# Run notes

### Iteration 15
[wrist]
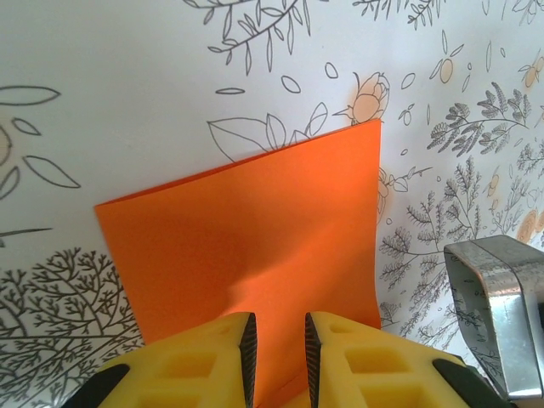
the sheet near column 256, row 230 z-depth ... 9.9 centimetres.

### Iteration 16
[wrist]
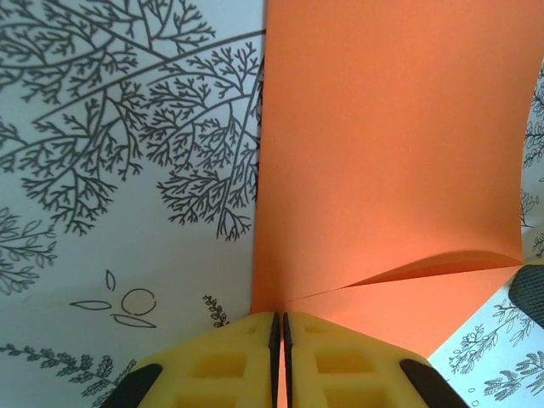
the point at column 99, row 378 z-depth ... 7.8 centimetres.

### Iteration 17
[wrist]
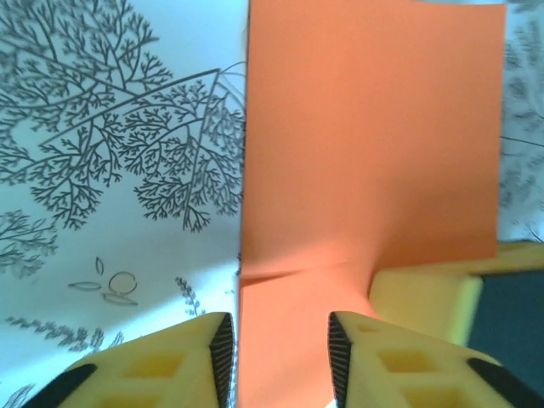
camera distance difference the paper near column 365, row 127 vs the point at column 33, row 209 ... 3.8 centimetres.
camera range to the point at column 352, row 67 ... 11.3 centimetres.
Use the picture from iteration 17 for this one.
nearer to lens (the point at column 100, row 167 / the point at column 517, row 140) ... The point at column 100, row 167.
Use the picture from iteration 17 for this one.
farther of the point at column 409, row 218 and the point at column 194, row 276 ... The point at column 409, row 218.
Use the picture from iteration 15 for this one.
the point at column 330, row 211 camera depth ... 11.6 centimetres.
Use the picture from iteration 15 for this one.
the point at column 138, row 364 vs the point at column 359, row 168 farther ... The point at column 359, row 168.
